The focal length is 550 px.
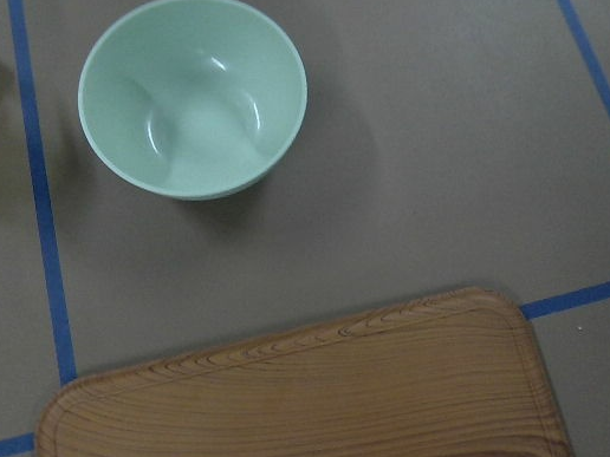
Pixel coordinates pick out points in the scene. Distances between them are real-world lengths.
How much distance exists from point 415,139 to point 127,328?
0.23 m

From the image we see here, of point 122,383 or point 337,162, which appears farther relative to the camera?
point 337,162

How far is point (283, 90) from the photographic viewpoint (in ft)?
1.14

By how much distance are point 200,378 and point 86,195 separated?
5.71 inches

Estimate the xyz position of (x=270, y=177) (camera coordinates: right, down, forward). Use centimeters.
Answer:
(-2.4, -3.5, 37.3)

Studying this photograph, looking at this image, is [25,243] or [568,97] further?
[568,97]

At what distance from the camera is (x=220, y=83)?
0.38 meters

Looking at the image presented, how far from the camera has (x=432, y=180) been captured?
1.235ft

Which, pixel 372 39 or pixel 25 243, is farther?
pixel 372 39

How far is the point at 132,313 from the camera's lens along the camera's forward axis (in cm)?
34.7

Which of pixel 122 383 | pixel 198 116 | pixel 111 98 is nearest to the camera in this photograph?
pixel 122 383

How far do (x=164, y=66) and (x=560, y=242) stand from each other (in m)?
0.29

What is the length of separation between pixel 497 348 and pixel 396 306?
0.215ft

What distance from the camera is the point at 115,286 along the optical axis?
0.35 m

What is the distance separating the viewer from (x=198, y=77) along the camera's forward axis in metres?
0.38

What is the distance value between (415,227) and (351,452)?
5.80 inches

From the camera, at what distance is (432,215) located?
1.213 ft

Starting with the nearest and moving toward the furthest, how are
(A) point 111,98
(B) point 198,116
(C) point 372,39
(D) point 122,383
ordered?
(D) point 122,383
(A) point 111,98
(B) point 198,116
(C) point 372,39

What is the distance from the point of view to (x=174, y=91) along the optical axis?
14.73 inches

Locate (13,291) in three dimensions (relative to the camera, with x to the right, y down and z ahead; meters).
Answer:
(-0.185, 0.040, 0.349)

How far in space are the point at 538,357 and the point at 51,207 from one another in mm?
327

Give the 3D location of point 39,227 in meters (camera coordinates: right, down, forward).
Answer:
(-0.174, -0.001, 0.360)

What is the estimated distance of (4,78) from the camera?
1.266 ft
